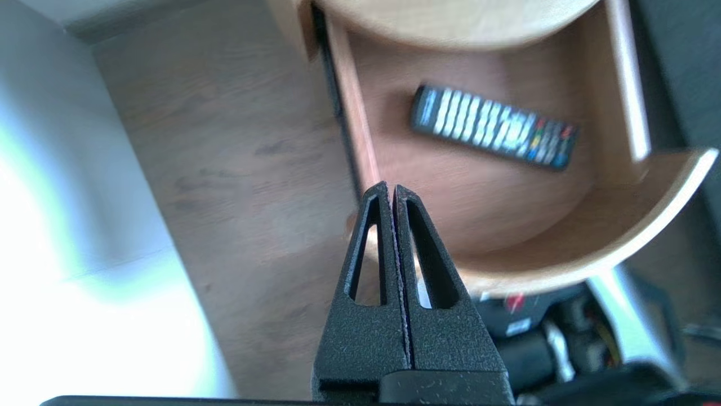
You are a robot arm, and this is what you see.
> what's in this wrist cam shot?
A dark gripper points toward an open, curved wooden drawer with a remote control inside, above a wood-look floor.
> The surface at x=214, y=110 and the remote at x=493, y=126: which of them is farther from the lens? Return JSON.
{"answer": "surface at x=214, y=110"}
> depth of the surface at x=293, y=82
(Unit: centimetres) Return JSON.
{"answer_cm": 89.2}
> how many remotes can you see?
There is one remote.
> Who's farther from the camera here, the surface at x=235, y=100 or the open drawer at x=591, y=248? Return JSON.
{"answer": "surface at x=235, y=100"}
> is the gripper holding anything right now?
No, it's empty.
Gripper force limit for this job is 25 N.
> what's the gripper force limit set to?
The gripper force limit is 25 N.
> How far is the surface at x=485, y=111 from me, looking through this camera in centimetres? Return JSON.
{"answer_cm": 39.0}
